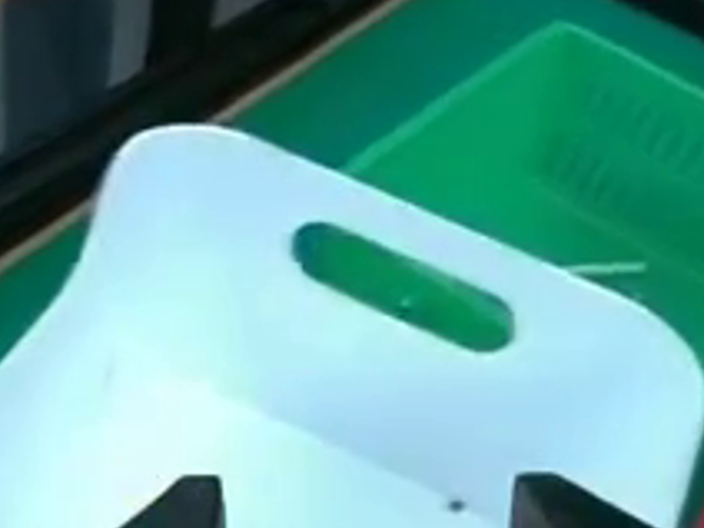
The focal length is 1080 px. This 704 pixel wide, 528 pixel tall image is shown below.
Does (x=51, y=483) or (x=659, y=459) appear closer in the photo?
(x=659, y=459)

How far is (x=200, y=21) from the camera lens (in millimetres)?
467

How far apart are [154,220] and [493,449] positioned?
0.10 metres

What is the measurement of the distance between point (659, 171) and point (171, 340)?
0.635ft

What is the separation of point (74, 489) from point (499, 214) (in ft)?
0.63

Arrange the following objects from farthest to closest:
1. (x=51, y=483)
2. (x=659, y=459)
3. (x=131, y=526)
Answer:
(x=51, y=483) → (x=659, y=459) → (x=131, y=526)

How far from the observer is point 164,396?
278 millimetres

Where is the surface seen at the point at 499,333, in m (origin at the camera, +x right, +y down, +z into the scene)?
(0.035, 0.017, 0.265)

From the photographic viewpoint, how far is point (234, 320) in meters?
0.27

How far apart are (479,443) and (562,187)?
6.09 inches

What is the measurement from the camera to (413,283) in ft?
0.88

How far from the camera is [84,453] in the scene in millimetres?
262

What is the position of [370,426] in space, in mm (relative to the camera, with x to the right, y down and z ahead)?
(4, 43, 281)

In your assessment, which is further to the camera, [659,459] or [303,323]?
[303,323]

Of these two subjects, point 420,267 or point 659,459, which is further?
point 420,267

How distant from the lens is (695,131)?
0.37m

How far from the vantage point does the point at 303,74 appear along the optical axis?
433 millimetres

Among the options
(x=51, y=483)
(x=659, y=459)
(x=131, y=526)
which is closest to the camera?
(x=131, y=526)

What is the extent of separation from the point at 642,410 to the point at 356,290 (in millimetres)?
74

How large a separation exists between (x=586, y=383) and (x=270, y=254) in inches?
3.12

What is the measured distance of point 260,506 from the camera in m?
0.27

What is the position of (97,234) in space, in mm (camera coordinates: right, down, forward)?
(-58, -7, 241)

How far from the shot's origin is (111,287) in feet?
0.81
